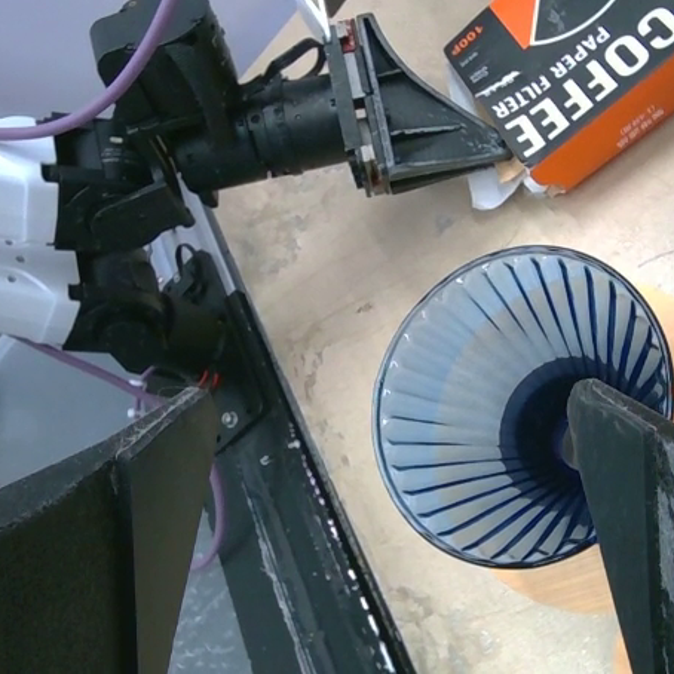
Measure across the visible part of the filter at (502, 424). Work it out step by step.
Physical span ≈ 9.5 cm
Edge pixels: (432, 542), (600, 263)
Span in pixels = √((600 − 432)² + (542 − 263)²) = 326 px
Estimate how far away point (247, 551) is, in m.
0.494
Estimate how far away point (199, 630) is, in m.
0.501
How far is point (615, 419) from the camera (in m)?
0.114
